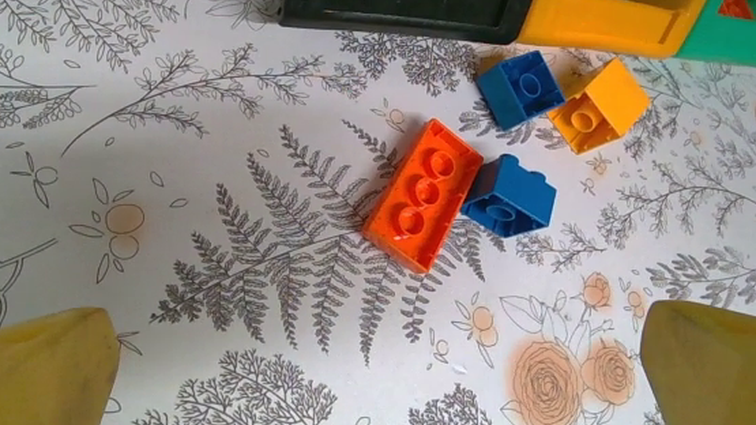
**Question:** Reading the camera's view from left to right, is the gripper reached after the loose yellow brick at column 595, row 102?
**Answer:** no

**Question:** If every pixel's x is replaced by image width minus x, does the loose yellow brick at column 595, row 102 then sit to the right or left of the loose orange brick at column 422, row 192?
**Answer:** left

